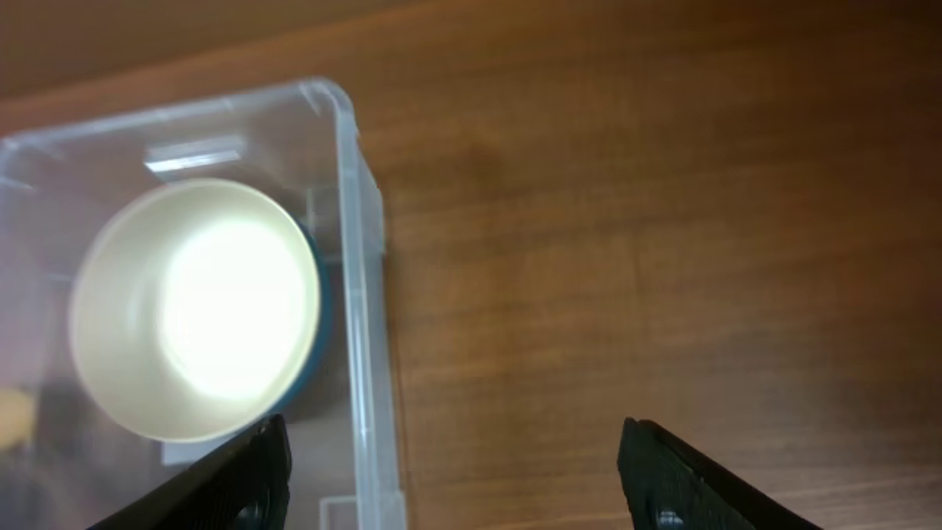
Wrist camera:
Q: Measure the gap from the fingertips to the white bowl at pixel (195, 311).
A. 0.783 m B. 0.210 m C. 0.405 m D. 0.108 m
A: C
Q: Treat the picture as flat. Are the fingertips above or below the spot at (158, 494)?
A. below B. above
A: B
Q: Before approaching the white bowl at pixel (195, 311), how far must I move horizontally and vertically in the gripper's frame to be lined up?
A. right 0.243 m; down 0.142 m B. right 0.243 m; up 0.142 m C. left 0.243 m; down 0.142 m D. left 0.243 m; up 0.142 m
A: C
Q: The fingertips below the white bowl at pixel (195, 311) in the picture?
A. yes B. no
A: A
